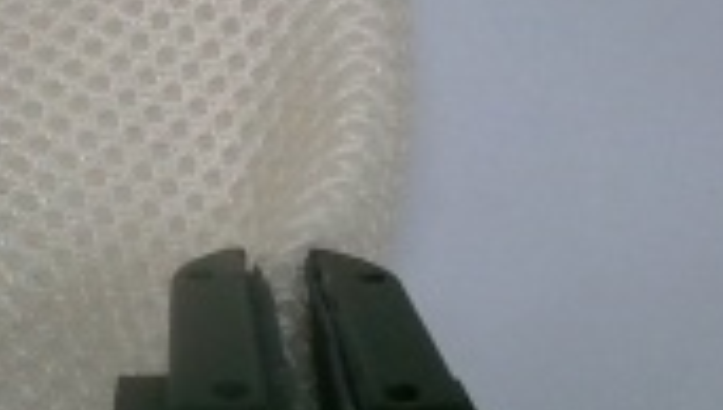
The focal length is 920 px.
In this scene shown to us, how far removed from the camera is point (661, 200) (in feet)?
0.557

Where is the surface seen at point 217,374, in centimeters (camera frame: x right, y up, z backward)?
(-1.3, -1.5, -7.9)

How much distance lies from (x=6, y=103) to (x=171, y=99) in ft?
0.077

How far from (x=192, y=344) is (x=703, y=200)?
11.6 cm

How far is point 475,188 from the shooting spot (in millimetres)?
161

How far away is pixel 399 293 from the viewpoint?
0.097m

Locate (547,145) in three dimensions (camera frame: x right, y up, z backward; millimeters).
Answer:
(31, 10, -167)

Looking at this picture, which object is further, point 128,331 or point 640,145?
point 640,145

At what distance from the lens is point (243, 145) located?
0.424 ft

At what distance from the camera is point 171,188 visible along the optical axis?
123 millimetres

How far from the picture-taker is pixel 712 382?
159 mm

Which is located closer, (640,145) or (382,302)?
(382,302)

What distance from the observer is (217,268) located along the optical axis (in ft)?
0.334

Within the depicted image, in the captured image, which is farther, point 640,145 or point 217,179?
point 640,145

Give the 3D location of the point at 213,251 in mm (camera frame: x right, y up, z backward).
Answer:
(-20, -6, -119)

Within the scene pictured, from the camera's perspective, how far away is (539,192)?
0.163m

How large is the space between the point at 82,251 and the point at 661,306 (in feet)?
0.318

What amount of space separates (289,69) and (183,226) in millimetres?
32

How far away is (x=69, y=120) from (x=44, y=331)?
1.32 inches

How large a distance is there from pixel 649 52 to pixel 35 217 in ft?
0.388

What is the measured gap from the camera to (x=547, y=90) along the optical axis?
6.76 inches
